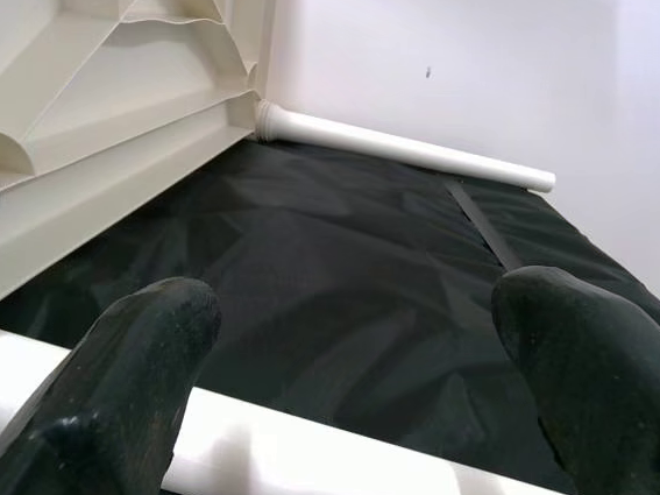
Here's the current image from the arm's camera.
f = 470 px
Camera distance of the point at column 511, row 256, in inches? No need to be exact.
Estimated at 14 in.
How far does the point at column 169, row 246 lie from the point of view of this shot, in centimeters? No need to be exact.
Approximately 28 cm.
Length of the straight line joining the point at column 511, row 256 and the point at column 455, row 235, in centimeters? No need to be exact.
I get 5 cm.
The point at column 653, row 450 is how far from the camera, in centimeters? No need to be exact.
Close to 6 cm.
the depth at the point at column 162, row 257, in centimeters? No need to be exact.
I'd say 27 cm.
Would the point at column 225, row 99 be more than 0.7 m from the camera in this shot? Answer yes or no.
no
